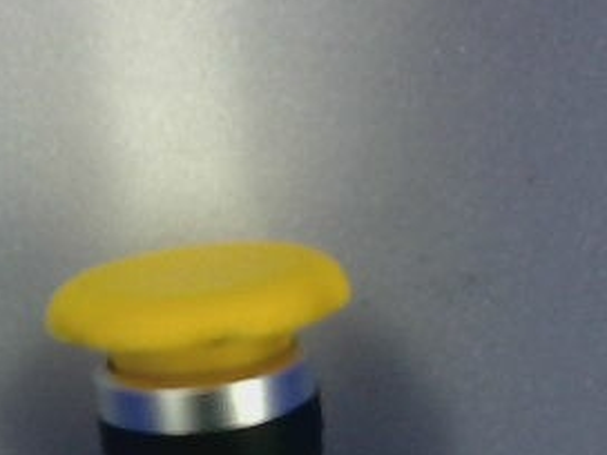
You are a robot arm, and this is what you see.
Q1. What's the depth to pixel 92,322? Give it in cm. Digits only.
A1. 13.8

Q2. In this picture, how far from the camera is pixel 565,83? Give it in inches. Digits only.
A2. 6.9

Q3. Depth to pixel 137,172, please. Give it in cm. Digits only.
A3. 16.3

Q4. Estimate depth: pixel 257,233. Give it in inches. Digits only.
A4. 6.6

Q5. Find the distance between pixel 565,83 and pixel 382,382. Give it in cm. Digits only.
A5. 5.6

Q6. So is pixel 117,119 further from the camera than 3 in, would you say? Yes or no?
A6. Yes.

